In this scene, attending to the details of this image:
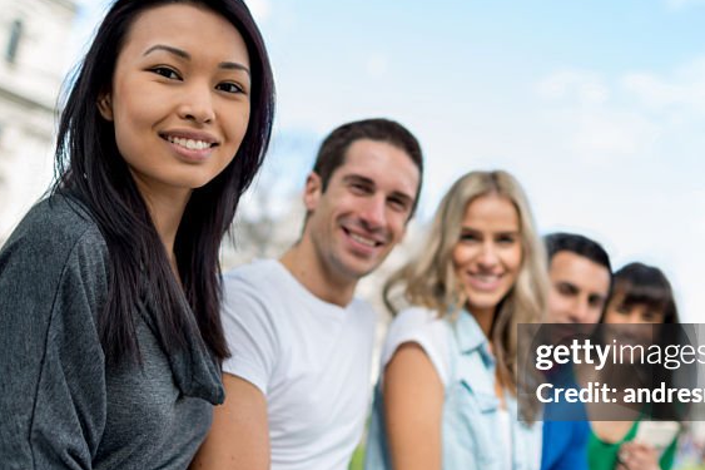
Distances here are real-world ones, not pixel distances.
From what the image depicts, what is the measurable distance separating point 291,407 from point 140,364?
30.9 inches

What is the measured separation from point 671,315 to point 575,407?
1181 millimetres

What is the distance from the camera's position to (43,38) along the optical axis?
37.4 m

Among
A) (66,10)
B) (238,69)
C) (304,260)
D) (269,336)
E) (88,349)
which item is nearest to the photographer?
(88,349)

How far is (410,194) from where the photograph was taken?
8.23 feet

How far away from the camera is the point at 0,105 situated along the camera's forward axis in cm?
3951

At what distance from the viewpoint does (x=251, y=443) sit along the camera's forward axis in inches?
70.0

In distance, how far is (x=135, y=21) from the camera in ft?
5.13

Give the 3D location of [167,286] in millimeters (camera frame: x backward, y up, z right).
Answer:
(-1423, -85, -305)

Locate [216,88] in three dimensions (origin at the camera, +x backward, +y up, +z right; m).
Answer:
(-1.58, 0.27, -0.25)

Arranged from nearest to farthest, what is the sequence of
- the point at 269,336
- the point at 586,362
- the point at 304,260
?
the point at 269,336, the point at 304,260, the point at 586,362

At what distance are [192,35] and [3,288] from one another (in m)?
0.57

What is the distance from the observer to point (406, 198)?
98.8 inches

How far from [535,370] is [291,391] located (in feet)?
3.35

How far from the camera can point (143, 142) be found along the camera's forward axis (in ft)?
4.94

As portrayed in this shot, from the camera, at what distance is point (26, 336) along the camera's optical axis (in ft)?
3.91

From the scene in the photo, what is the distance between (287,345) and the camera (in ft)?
6.85

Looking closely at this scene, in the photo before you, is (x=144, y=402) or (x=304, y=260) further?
(x=304, y=260)

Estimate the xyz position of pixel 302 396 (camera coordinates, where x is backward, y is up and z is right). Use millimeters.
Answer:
(-2088, -395, -121)

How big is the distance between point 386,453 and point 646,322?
1.79 m

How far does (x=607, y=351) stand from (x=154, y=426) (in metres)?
2.70

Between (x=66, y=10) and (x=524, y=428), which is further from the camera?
(x=66, y=10)

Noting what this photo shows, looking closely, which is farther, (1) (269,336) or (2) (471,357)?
(2) (471,357)
